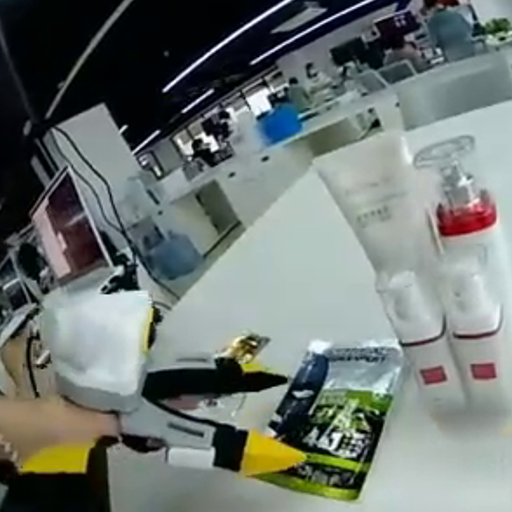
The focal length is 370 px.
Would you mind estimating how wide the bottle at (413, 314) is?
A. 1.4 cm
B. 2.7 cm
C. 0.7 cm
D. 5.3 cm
B
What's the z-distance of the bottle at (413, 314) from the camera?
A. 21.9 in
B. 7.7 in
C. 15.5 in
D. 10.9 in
B
